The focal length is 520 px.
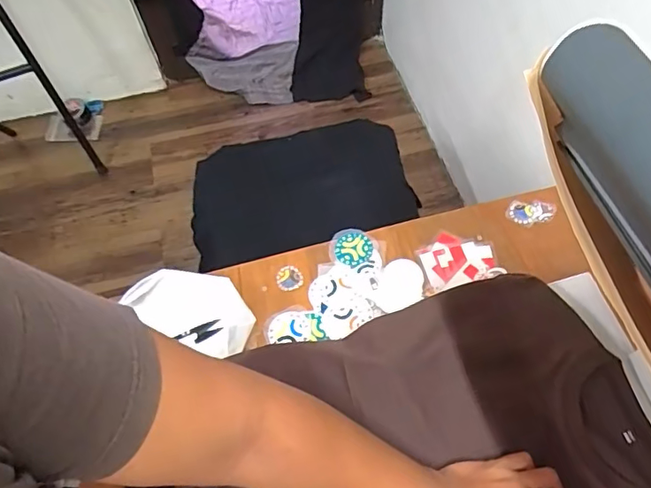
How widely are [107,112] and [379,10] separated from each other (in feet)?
3.779

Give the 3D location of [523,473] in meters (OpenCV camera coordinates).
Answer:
(0.203, 0.236, 0.521)

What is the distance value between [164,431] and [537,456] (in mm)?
407

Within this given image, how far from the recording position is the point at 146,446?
323mm

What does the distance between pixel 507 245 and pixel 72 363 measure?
68.4 centimetres

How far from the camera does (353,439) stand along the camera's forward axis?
421 mm

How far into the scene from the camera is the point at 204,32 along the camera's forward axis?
6.363 feet

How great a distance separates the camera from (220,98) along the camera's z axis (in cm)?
208.0

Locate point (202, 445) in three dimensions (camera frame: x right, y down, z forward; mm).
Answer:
(-82, 134, 348)

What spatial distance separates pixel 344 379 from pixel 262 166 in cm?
69.9

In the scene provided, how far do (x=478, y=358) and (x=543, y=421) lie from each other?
0.311 feet

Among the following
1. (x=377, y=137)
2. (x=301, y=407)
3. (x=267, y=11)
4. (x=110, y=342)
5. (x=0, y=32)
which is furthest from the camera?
(x=267, y=11)

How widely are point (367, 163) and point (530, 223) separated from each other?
0.439 m

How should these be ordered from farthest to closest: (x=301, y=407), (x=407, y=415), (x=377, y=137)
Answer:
(x=377, y=137)
(x=407, y=415)
(x=301, y=407)

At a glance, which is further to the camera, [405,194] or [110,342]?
[405,194]

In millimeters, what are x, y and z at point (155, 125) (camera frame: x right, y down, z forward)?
(-647, -454, 2014)

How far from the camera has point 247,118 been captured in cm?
200.0

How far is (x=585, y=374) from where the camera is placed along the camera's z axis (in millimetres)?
576

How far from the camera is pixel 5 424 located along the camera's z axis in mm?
250

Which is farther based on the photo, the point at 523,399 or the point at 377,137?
the point at 377,137

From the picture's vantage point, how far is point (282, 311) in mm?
759

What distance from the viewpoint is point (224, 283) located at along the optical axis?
0.739 meters

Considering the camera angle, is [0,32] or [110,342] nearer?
[110,342]
